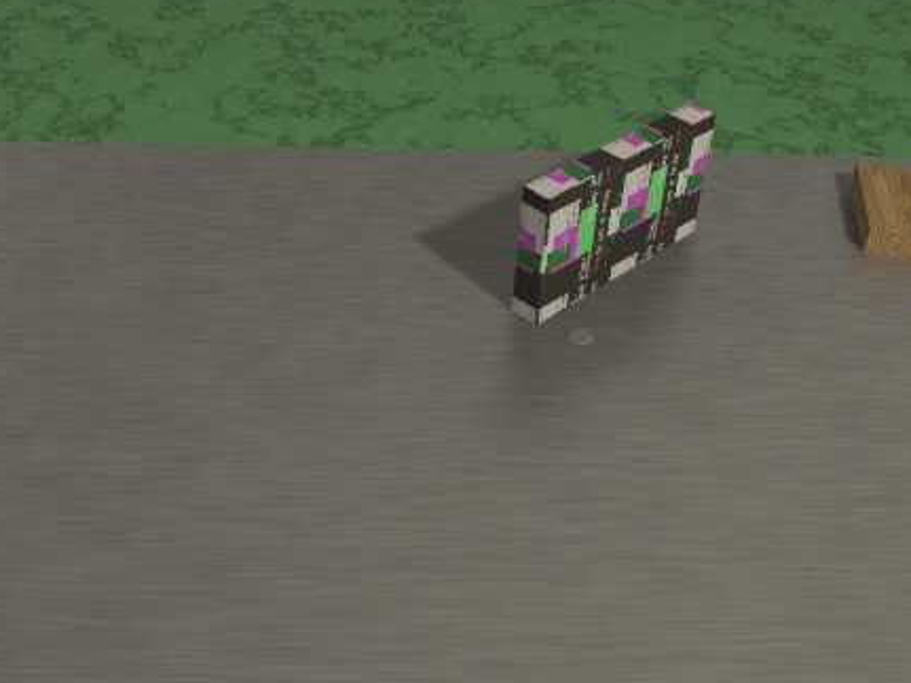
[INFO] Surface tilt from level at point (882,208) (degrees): 0
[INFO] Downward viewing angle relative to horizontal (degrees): 38
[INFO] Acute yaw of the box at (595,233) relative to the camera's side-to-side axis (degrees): 45
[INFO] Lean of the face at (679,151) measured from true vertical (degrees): 0
